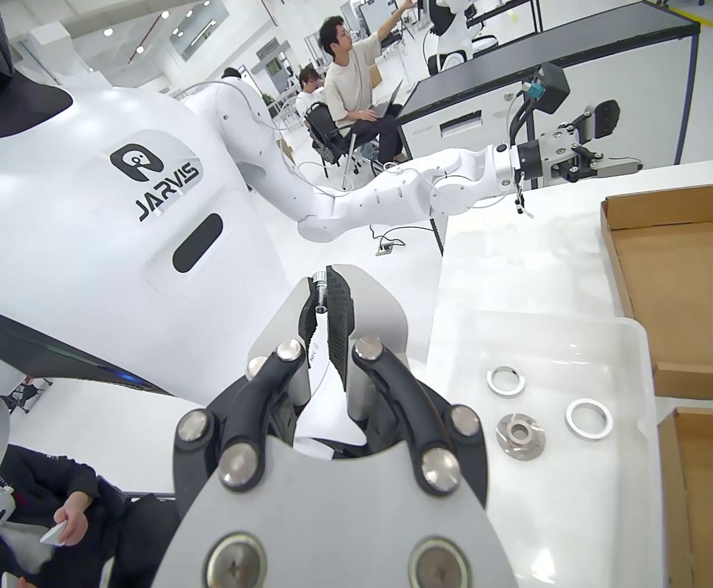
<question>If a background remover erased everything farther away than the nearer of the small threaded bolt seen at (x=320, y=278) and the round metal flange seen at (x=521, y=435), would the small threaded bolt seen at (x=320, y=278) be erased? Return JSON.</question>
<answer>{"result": "no"}</answer>
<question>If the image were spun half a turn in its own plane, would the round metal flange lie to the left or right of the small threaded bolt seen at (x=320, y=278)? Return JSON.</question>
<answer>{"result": "left"}</answer>
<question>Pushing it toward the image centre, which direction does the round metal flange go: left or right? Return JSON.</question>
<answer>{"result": "left"}</answer>
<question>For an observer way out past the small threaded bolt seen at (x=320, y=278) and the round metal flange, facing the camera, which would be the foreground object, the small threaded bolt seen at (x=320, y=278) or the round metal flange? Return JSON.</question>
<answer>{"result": "the round metal flange"}</answer>
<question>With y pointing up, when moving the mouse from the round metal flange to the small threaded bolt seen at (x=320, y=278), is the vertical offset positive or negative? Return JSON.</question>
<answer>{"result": "positive"}</answer>
